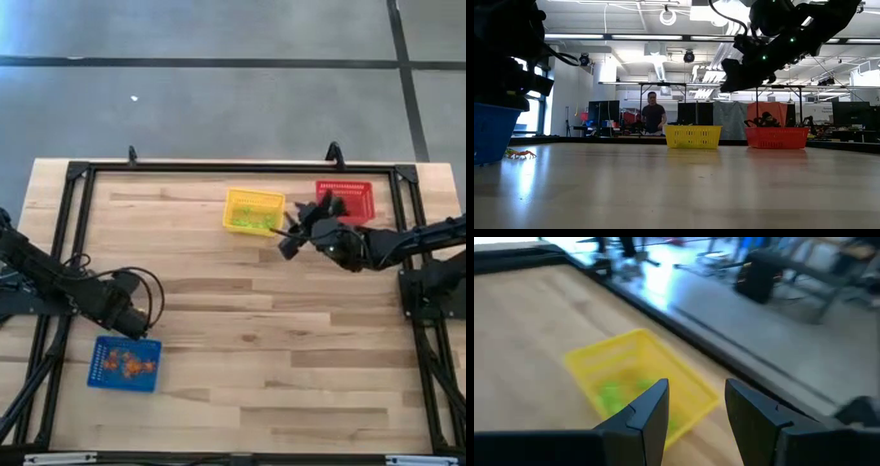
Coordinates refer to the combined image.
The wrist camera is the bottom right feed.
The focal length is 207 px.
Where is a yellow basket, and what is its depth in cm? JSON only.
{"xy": [638, 383], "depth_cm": 28.6}
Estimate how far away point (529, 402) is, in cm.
24.2
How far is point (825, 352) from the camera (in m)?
2.181
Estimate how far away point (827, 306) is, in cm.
249.3
